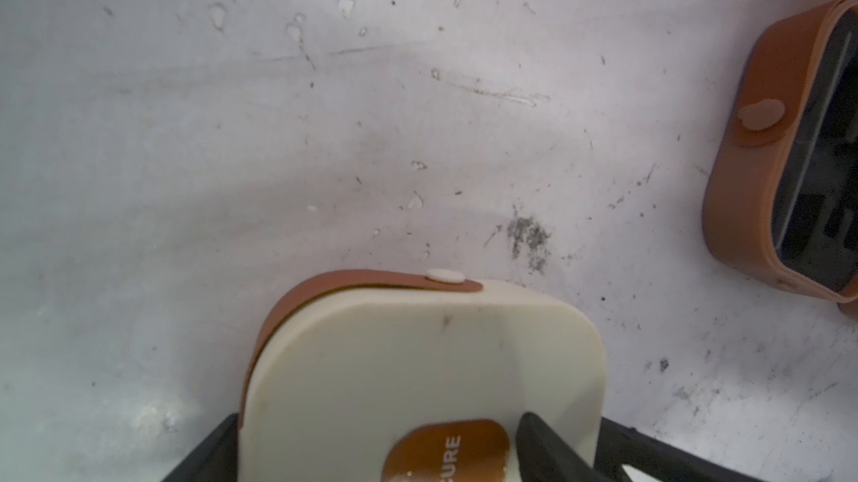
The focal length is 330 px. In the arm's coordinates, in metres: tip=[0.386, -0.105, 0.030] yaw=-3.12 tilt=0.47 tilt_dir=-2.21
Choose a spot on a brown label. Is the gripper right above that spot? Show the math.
Brown label: at (443, 478)
Going straight down, the gripper lands at: (386, 432)
Offset right in the picture ≈ 0.013 m
Offset up in the picture ≈ -0.008 m
Picture right, in the arm's axes = (cos(yaw), sin(yaw)) = (cos(-3.12), sin(-3.12)) = (-1.000, -0.022)
Picture up, in the arm's axes = (-sin(yaw), cos(yaw)) = (0.022, -1.000)
Move = offset right * picture right + offset up * picture up = 0.013 * (-1.000, -0.022) + (-0.008) * (0.022, -1.000) = (-0.013, 0.008) m
Target = tip + move = (0.386, -0.105) + (-0.013, 0.008) = (0.373, -0.097) m
Length of the move = sqrt((-0.013)^2 + 0.008^2) = 0.015 m
Lined up (within 0.02 m)? 0.015 < 0.02, so yes
